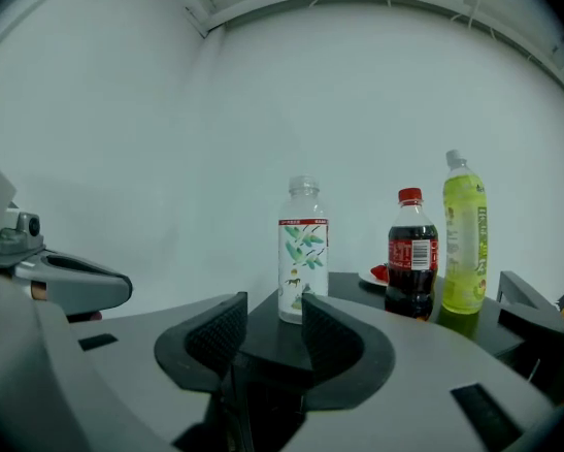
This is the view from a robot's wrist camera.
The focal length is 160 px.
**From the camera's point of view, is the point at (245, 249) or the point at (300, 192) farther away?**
point at (245, 249)

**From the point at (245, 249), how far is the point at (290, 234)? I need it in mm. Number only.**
400

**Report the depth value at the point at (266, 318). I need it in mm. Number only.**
182

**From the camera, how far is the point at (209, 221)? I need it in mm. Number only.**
585

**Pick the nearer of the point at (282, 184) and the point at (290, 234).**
point at (290, 234)

